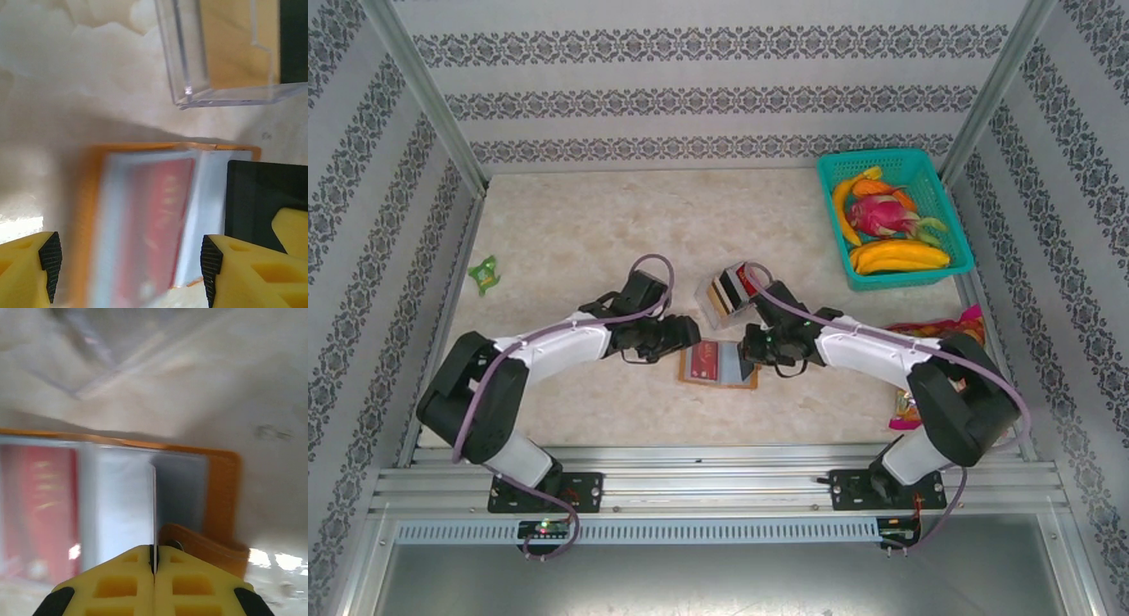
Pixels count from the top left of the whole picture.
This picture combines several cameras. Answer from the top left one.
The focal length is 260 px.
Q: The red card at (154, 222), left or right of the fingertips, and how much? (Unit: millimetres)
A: Right 12 mm.
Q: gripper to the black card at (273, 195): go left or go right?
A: Right.
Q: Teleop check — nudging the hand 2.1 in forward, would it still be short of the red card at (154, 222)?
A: No.
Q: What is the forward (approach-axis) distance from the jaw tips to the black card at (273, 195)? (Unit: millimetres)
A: 69 mm.
